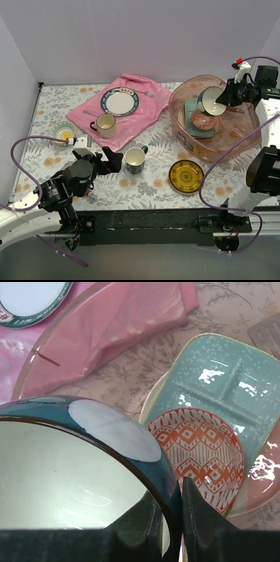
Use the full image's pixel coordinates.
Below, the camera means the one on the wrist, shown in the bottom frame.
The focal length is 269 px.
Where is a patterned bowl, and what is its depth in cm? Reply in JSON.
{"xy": [197, 453], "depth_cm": 31.6}
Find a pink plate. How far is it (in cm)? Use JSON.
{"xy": [279, 459], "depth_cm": 32.4}
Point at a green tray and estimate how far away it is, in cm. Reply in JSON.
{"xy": [231, 384], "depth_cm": 31.1}
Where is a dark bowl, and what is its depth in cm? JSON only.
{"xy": [60, 466], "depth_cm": 15.4}
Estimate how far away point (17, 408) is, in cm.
10.0
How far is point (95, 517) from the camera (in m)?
0.167
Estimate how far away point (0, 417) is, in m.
0.092
